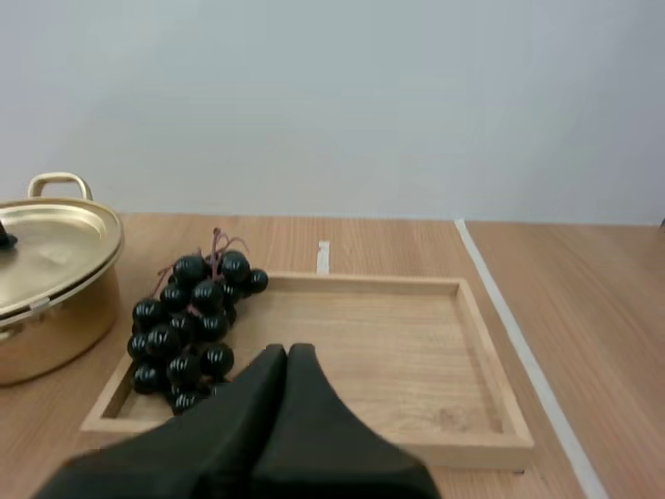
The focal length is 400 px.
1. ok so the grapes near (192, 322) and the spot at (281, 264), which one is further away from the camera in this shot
spot at (281, 264)
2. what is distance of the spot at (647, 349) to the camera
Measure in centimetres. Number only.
32
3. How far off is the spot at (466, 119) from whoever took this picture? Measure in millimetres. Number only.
430
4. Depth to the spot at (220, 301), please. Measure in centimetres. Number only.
28
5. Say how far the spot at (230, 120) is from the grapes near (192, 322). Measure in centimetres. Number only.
25
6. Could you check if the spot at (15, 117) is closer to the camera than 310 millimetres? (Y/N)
N
